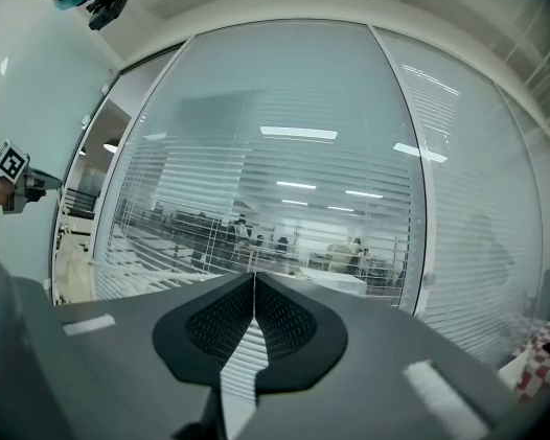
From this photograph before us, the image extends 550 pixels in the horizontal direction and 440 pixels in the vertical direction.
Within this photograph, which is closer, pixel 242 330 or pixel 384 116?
pixel 242 330

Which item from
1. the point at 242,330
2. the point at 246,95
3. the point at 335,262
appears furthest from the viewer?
the point at 246,95

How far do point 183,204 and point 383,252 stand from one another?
523 millimetres

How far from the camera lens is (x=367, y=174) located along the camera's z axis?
367 mm

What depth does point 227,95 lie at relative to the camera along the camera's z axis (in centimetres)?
44.0

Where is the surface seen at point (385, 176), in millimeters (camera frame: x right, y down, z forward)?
(286, -104, 360)

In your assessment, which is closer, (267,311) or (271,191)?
(267,311)

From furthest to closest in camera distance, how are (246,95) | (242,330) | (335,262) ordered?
1. (246,95)
2. (335,262)
3. (242,330)

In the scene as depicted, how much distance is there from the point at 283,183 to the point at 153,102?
75.5 centimetres

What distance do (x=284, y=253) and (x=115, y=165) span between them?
0.757 meters

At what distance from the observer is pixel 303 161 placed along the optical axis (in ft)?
1.270

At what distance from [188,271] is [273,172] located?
1.094 ft

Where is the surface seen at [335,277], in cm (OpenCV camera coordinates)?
(13.2, 12.7, 33.8)

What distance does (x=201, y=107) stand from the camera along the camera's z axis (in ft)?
1.461

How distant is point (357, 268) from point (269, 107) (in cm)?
50.4

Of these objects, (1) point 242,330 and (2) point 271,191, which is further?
(2) point 271,191

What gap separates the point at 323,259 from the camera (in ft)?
1.139

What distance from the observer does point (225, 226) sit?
14.93 inches

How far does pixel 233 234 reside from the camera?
374mm

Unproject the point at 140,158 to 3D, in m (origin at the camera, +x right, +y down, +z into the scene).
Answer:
(-0.493, -0.217, 0.435)

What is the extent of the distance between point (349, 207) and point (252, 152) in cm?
28.8

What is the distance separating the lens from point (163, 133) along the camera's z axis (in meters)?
0.441

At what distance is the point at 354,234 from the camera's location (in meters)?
0.349
